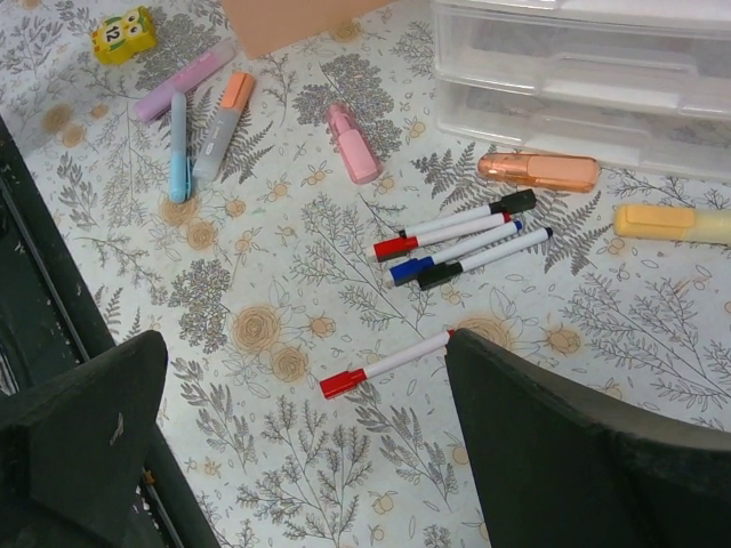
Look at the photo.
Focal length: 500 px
For the purple highlighter at 153,103 to get to the yellow highlighter at 641,222, it must be dragged across the image to the right.
From the camera's view, relative to the purple highlighter at 153,103, the orange highlighter at 568,174 is on the right.
As seen in the photo, from the gripper the pink highlighter at 362,164 is off to the right.
the purple highlighter at 153,103 is the destination; in depth from the camera, the yellow highlighter at 641,222 goes farther
